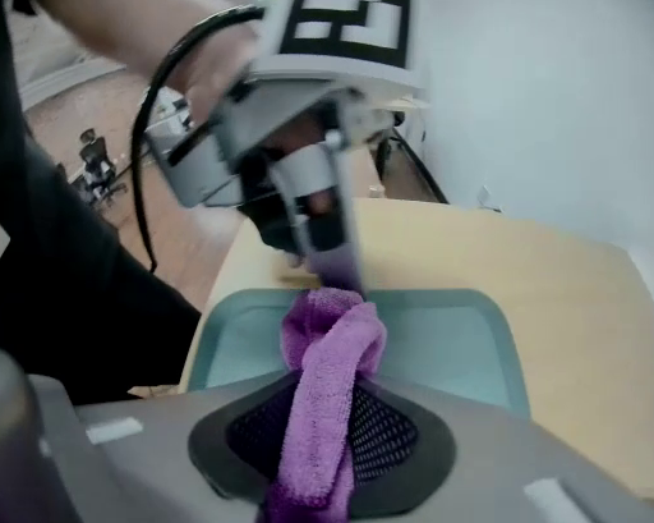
The purple cloth at [323, 403] and the spot at [468, 195]: which is further from the camera? spot at [468, 195]
How far is the spot at [456, 218] located from the purple cloth at [323, 403]? [cm] Just the number. 24.9
Tell me if the spot at [224, 388] is nearer to the camera than 4.9 cm. No.
I'd like the distance from the camera to the spot at [424, 212]. [cm] Just the number. 22.1
From this vantage point, how far off is the spot at [491, 198]? [cm] Just the number. 87.8
What's the distance between the spot at [164, 161] and the spot at [335, 450]? [cm] Just the number. 17.4
